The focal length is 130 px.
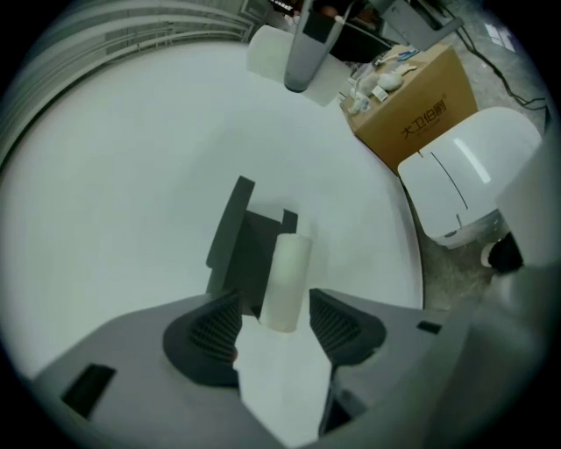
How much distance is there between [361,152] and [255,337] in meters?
0.81

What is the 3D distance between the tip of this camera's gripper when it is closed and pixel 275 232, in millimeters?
133

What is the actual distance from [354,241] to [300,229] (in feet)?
0.57

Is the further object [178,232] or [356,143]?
[356,143]

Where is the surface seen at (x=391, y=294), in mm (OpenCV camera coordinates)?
(392, 247, 355)

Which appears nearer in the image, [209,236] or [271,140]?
[209,236]

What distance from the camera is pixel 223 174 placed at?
231 millimetres

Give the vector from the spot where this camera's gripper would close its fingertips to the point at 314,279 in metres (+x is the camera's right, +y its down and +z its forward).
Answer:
(0.059, 0.056, 0.138)

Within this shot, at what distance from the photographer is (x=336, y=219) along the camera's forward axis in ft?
1.06

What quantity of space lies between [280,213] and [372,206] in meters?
0.38

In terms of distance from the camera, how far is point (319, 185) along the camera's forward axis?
1.097ft

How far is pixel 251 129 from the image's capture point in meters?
0.30

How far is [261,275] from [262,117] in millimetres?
429

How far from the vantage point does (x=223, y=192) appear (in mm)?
223

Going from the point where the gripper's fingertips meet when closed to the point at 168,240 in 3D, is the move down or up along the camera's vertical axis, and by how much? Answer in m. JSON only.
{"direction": "up", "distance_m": 0.029}

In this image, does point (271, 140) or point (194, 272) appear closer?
point (194, 272)

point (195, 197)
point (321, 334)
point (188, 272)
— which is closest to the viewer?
point (321, 334)

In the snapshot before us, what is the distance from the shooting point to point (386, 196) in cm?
50.9

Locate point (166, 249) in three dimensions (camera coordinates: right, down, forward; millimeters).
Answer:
(-170, 37, 159)

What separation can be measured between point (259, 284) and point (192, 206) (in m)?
0.17

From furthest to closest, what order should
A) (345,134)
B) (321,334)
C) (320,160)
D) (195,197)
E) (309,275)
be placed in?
1. (345,134)
2. (320,160)
3. (309,275)
4. (195,197)
5. (321,334)

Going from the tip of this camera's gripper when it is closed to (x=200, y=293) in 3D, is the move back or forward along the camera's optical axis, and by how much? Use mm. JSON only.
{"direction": "forward", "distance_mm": 53}

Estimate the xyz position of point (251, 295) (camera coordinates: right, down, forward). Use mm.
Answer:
(-46, 111, 187)

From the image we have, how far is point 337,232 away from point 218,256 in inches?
10.89

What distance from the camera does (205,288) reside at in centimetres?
16.8

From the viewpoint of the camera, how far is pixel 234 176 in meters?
0.24

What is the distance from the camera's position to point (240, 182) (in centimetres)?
14.7
